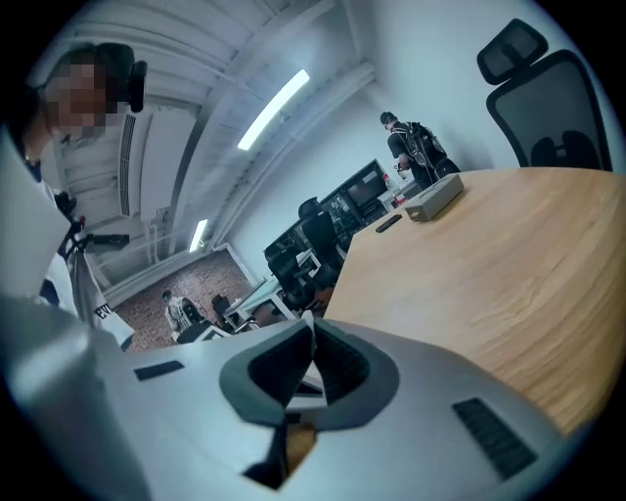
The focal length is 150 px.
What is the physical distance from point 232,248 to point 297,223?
2477 mm

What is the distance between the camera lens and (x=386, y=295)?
1.023 feet

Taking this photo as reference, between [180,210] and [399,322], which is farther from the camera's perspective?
[180,210]

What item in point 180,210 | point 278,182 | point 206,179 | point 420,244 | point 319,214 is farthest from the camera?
point 278,182

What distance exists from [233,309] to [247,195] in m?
2.231

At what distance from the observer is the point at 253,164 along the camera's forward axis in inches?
107.53

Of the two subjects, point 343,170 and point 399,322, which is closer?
point 399,322

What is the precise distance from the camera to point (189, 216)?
2.678m

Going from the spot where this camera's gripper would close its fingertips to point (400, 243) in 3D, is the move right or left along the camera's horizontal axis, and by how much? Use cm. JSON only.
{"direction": "right", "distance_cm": 31.6}

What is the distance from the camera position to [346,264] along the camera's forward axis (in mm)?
672

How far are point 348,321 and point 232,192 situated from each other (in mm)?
3791

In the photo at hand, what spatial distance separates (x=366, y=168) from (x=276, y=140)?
66.79 inches

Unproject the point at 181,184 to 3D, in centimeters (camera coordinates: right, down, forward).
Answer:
(-189.3, -92.7, 161.5)

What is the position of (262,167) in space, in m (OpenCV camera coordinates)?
(-0.930, -1.499, 2.465)

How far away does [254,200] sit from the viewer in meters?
3.380

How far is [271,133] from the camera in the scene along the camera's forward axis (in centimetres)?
226.8

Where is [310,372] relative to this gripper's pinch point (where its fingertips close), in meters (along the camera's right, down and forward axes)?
(0.002, 0.192, 0.137)

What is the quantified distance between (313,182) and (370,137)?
1331 mm

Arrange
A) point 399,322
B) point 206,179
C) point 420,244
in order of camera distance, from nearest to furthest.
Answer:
point 399,322, point 420,244, point 206,179

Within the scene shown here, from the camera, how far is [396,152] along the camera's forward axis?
4.038ft

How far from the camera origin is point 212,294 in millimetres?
3564

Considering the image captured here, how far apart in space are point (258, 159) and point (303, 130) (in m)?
1.069

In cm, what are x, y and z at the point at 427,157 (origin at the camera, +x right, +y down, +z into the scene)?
(107.4, -85.8, 104.5)

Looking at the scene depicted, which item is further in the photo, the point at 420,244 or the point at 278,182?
the point at 278,182

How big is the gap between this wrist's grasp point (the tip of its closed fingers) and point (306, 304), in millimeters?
1683

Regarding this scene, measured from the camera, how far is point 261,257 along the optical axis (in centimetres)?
401.9

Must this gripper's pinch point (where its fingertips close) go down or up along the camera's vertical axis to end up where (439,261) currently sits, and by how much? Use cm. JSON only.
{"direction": "up", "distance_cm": 2.5}
